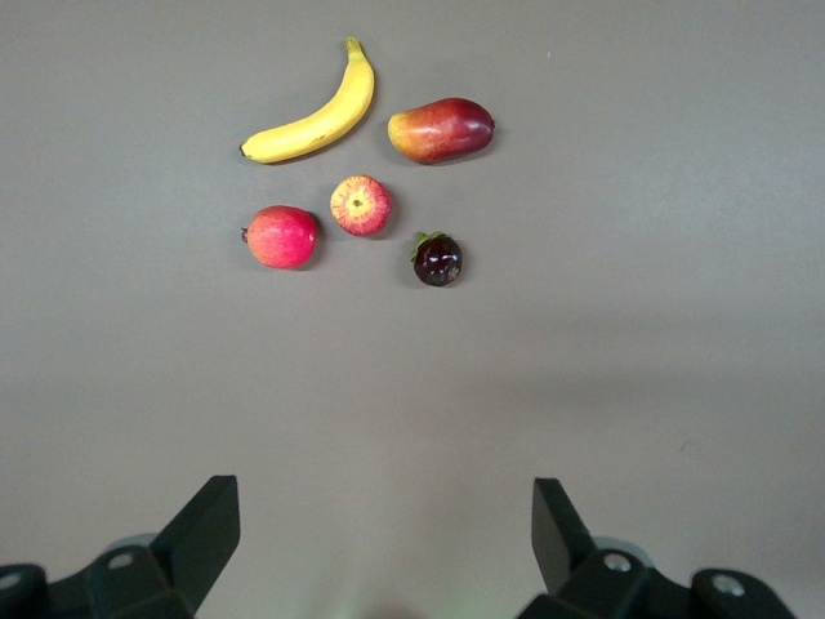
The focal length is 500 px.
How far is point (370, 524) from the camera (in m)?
0.690
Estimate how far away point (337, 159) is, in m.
0.622
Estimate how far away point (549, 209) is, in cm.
62.0
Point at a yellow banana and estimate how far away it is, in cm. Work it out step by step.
Location: (316, 119)
Edge pixels: (271, 163), (369, 63)
Size in pixels = √((369 − 271)² + (163 − 63)²) = 140 px
Physical size ≈ 16.6 cm
Depth = focal length × physical size ÷ size in pixels = 500 × 16.6 ÷ 140 = 59.3 cm
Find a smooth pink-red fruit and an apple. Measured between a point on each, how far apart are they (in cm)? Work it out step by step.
Smooth pink-red fruit: at (282, 236), depth ≈ 56.8 cm
Apple: at (362, 205), depth ≈ 56.6 cm
Difference in the image plane ≈ 9.8 cm
Depth difference = 56.8 − 56.6 = 0.2 cm
Total distance = √(difference in the image plane² + depth difference²) = √(9.8² + 0.2²) = 9.8 cm
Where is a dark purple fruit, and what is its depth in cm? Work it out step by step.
Location: (438, 259)
Edge pixels: (436, 234), (436, 286)
Size in pixels = 286 − 234 = 52 px
Physical size ≈ 6.3 cm
Depth = focal length × physical size ÷ size in pixels = 500 × 6.3 ÷ 52 = 60.6 cm
